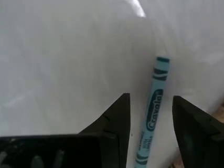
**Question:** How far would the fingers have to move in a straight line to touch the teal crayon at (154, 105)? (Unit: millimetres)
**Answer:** approx. 6 mm

